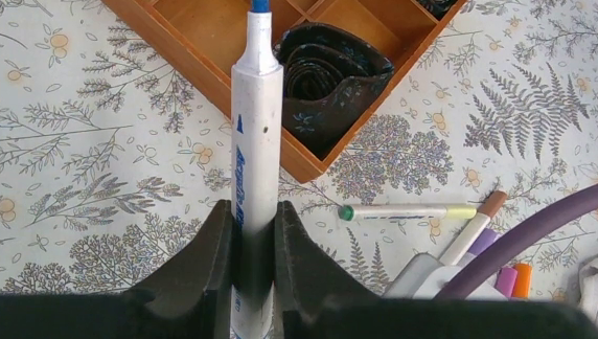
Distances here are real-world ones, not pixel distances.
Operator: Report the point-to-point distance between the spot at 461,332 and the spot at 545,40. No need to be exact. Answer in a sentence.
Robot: The spot at 461,332 and the spot at 545,40 are 0.53 m apart.
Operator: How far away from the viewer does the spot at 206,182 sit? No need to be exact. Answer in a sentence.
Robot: The spot at 206,182 sits 0.35 m from the camera.
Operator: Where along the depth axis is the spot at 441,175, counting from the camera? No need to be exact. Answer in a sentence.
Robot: In camera coordinates, the spot at 441,175 has a depth of 0.41 m.
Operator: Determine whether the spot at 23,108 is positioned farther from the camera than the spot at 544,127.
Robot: No
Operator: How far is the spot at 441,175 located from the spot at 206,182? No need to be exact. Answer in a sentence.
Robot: The straight-line distance between the spot at 441,175 and the spot at 206,182 is 0.21 m.
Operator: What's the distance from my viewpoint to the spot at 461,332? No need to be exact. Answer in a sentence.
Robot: The distance between the lens and the spot at 461,332 is 0.03 m.
